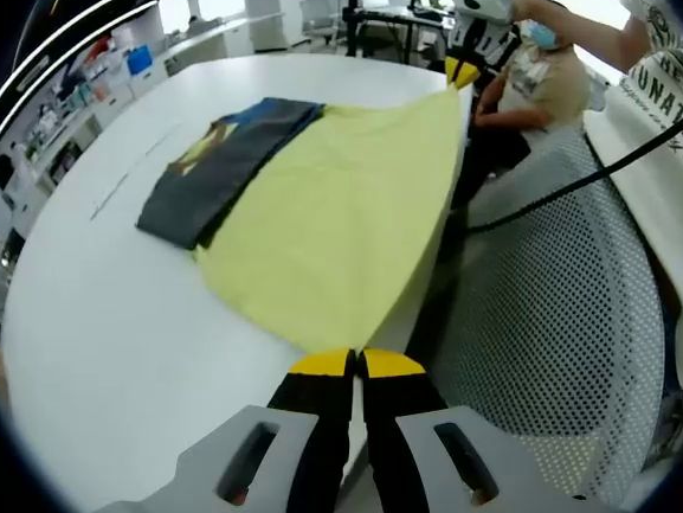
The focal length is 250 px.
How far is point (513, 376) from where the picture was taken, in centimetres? 11.4
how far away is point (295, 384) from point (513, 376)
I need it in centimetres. 12.8
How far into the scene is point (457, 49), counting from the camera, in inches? 9.0
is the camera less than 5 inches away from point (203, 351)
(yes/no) no
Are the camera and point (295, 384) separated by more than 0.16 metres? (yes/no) no
